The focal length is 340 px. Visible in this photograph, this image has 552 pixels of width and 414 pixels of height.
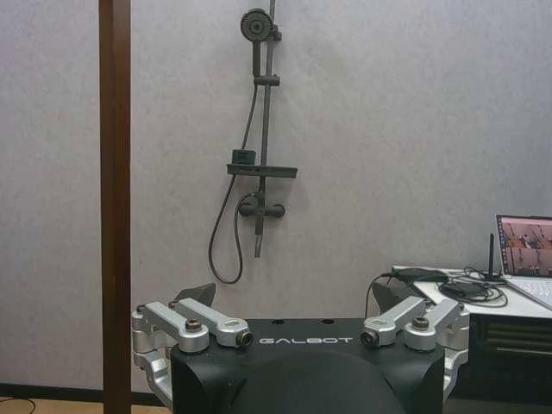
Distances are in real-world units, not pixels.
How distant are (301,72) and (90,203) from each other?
3.567 ft

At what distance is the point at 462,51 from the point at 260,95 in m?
0.86

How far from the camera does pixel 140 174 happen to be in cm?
148.9

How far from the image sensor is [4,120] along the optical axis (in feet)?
4.88

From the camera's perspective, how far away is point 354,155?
4.769ft

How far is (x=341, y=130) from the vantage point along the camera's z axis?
4.742ft

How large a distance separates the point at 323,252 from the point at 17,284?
1410 millimetres

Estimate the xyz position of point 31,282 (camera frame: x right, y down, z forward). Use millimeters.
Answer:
(-1134, 324, 1554)

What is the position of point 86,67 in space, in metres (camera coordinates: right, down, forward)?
(-0.823, -0.623, 1.452)

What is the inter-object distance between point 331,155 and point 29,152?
1333 mm

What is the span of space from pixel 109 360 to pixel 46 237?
1.15m

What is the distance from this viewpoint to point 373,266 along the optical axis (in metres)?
1.50

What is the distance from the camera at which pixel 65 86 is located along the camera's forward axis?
1464mm

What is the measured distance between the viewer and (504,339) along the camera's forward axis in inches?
40.01

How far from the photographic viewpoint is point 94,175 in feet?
4.91

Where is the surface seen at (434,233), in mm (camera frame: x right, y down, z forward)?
(682, 92, 1476)

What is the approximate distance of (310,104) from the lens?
1.44 m

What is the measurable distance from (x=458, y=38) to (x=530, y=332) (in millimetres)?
1146
